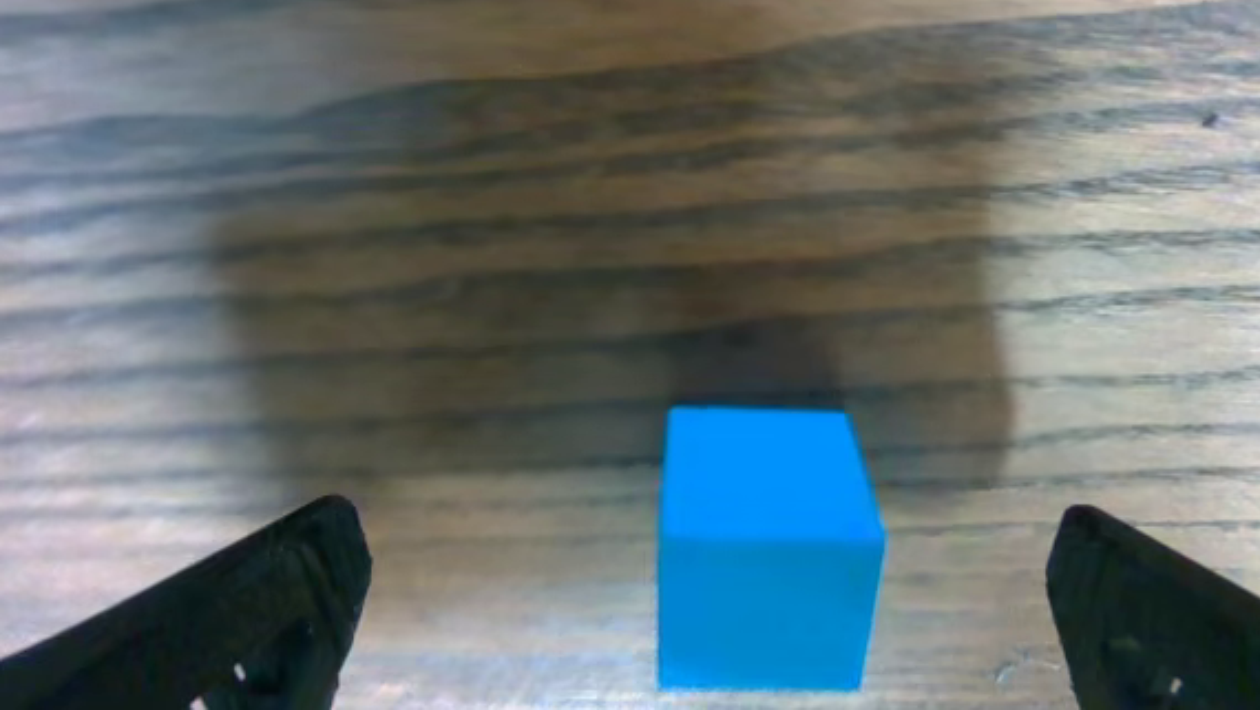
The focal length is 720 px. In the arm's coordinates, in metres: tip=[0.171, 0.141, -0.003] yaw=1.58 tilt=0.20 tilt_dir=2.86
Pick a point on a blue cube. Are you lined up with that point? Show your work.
Blue cube: at (768, 523)
Spot straight below the gripper: (711, 533)
Gap right in the picture ≈ 0.006 m
Gap up in the picture ≈ 0.013 m
Picture right, in the arm's axes = (cos(yaw), sin(yaw)) = (cos(1.58), sin(1.58)) = (-0.009, 1.000)
Picture up, in the arm's axes = (-sin(yaw), cos(yaw)) = (-1.000, -0.009)
Move = gap right * picture right + gap up * picture up = 0.006 * (-0.009, 1.000) + 0.013 * (-1.000, -0.009) = (-0.013, 0.006) m
Target = tip + move = (0.171, 0.141) + (-0.013, 0.006) = (0.158, 0.147) m
Length of the move = sqrt((-0.013)^2 + 0.006^2) = 0.014 m
Lined up (within 0.02 m)? 0.014 < 0.02, so yes
